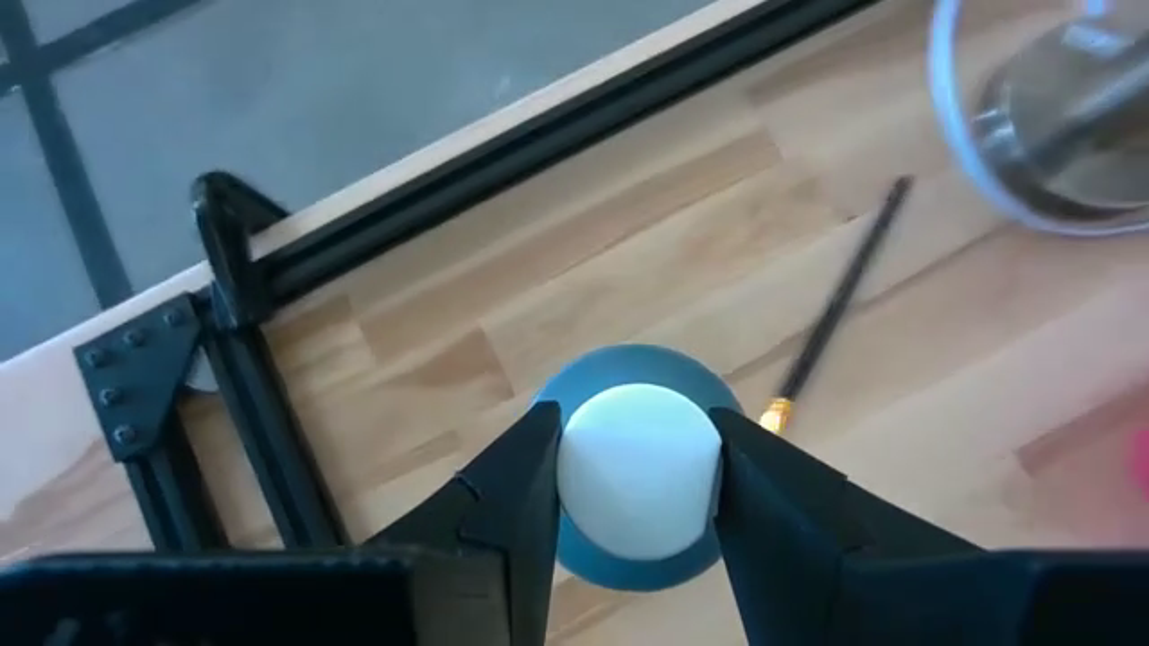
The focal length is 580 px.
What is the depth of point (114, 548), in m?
0.279
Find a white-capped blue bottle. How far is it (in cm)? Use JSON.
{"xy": [627, 471], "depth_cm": 9.3}
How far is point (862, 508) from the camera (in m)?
0.067
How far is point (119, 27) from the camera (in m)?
1.273
